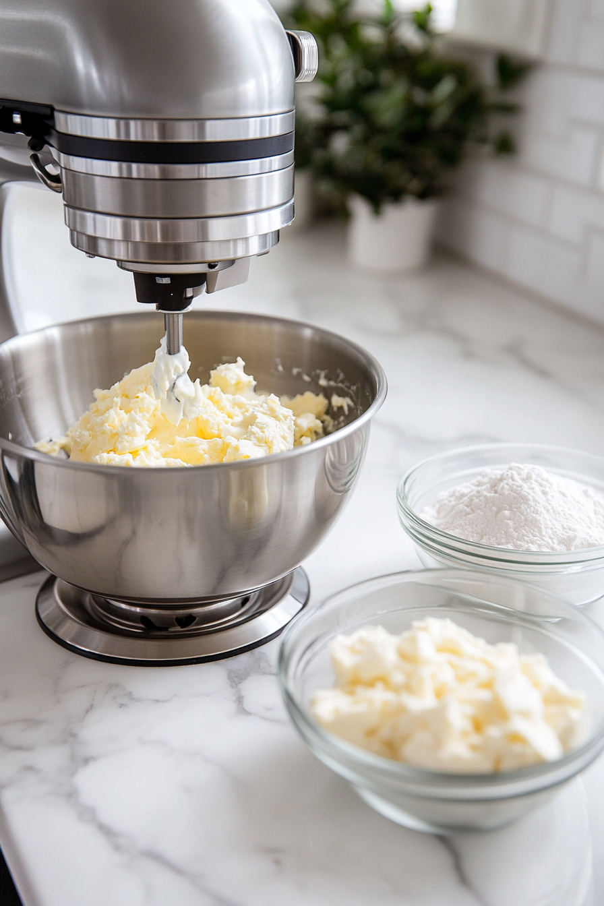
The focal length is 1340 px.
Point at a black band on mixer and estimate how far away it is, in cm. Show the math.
Pixel: (171, 149)
Opposite edges: (48, 143), (292, 149)
Span in pixels = √((292 - 48)² + (149 - 143)²) = 244 px
Physical span ≈ 12.5 cm
Depth = focal length × physical span / span in pixels = 1340 × 12.5 / 244 = 68.6 cm
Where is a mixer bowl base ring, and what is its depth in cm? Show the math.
Pixel: (176, 640)
Opposite edges: (41, 626), (307, 602)
Span in pixels = √((307 - 41)² + (626 - 602)²) = 267 px
Physical span ≈ 15.8 cm
Depth = focal length × physical span / span in pixels = 1340 × 15.8 / 267 = 79.3 cm
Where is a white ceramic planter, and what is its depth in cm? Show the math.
Pixel: (391, 234)
Opposite edges: (348, 242), (433, 226)
Span in pixels = √((433 - 348)² + (242 - 226)²) = 86 px
Physical span ≈ 9.9 cm
Depth = focal length × physical span / span in pixels = 1340 × 9.9 / 86 = 154.3 cm
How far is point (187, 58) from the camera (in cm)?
67.1
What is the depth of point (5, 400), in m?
0.848
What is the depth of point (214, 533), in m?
0.725
